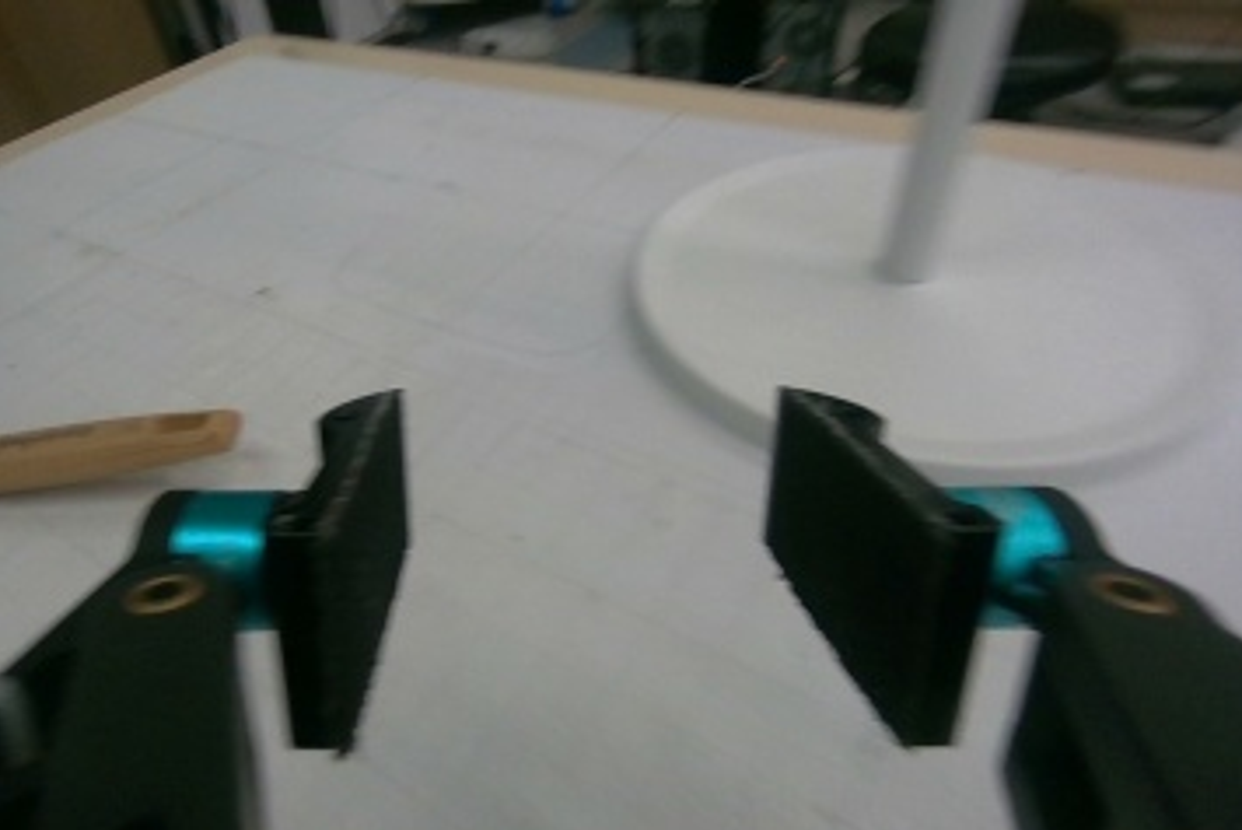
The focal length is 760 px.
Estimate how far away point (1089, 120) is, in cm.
172.4
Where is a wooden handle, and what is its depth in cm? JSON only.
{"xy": [75, 453], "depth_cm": 25.3}
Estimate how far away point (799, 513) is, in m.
0.095
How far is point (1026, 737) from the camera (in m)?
0.067
